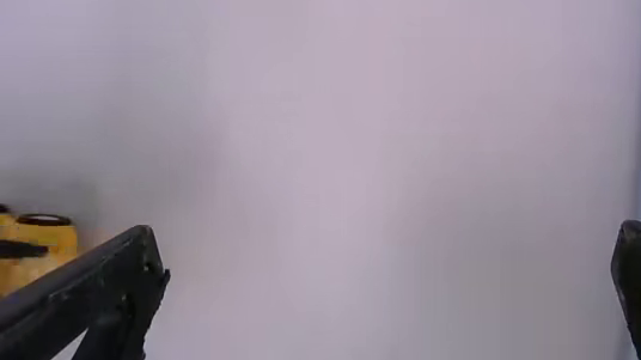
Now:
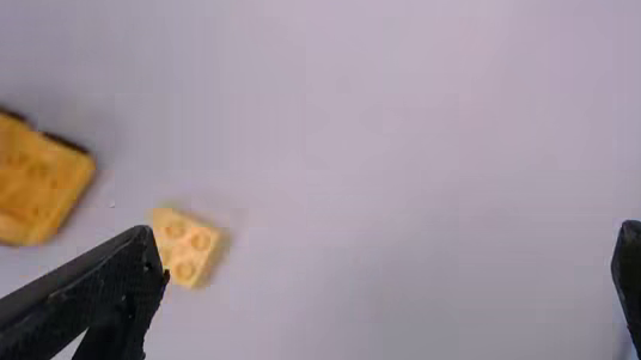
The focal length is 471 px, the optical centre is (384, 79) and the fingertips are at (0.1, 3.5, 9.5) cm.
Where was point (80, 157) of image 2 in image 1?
[61, 228]
